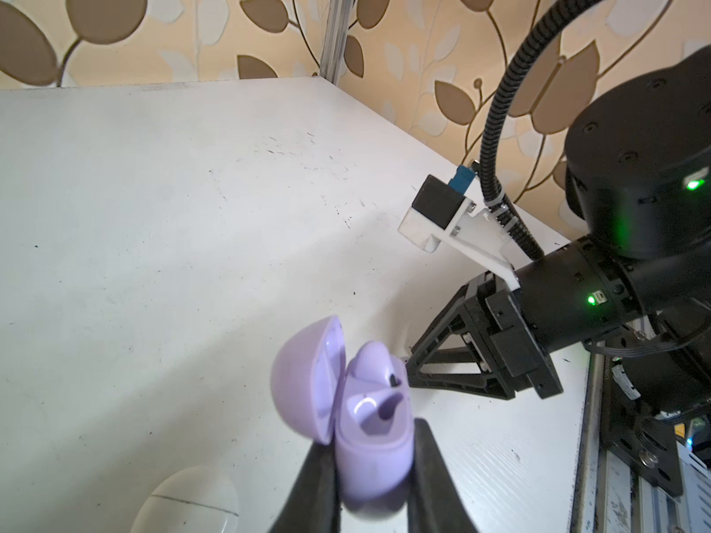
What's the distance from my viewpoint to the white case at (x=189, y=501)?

16.3cm

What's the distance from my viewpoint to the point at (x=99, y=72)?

45.5cm

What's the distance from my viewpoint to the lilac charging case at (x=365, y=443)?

7.0cm

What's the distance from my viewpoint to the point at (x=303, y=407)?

7.7cm

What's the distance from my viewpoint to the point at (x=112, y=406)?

20.1cm

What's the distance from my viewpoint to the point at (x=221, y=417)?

21.1cm

